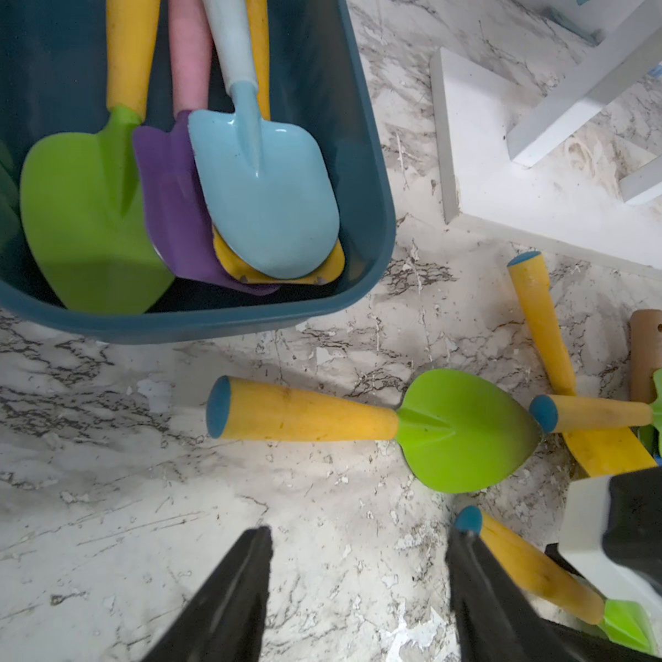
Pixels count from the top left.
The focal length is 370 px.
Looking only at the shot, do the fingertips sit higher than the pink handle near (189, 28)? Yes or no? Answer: no
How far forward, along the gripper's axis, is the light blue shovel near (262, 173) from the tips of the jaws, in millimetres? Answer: 152 mm
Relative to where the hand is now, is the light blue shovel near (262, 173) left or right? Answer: left
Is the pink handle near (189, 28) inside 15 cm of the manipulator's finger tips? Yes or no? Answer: no
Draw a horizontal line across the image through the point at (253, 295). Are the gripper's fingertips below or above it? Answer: below
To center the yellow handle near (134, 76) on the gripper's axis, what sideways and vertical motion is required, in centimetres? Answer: 11.4 cm left, 11.4 cm up
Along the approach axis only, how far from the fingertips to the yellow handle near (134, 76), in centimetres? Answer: 16.2 cm
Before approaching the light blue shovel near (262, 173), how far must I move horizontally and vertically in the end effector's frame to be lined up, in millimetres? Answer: 51 mm left, 72 mm up
